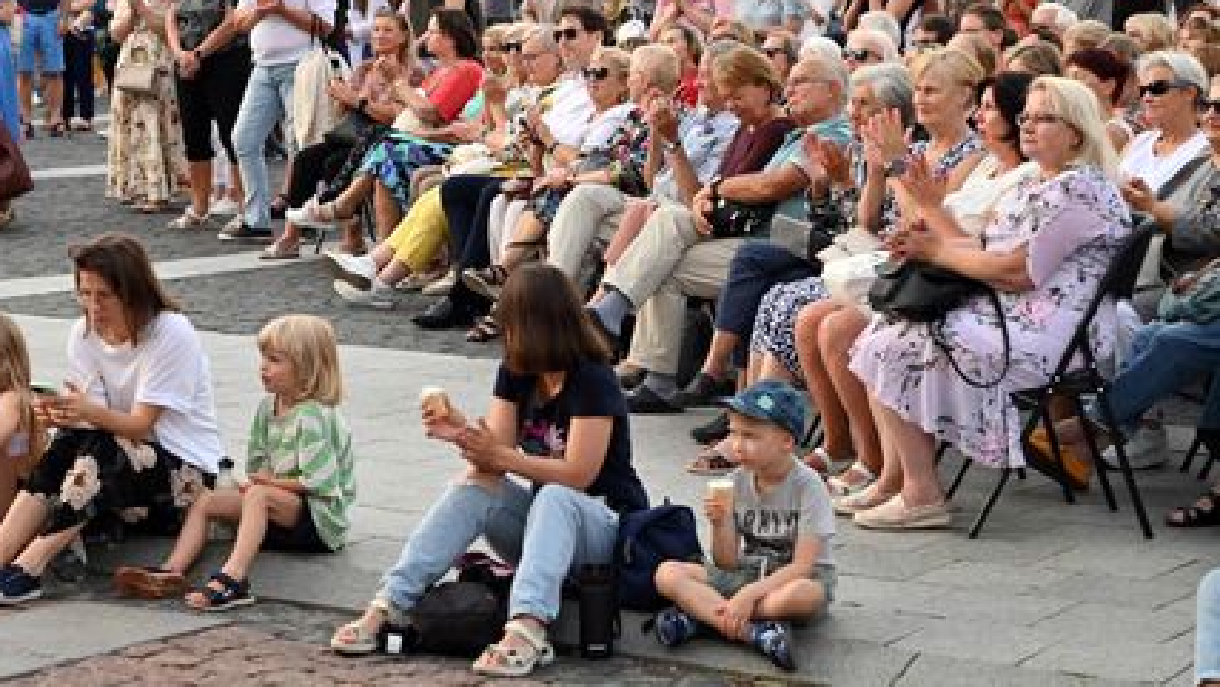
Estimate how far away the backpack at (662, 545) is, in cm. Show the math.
Edges: (656, 505), (656, 610)
True span ~ 28.4 cm
Span in the image = 610 - 505 = 105 px
Focal length ~ 3190 px
Distance from the camera = focal length * true span / span in the image = 3190 * 28.4 / 105 = 862.8 cm
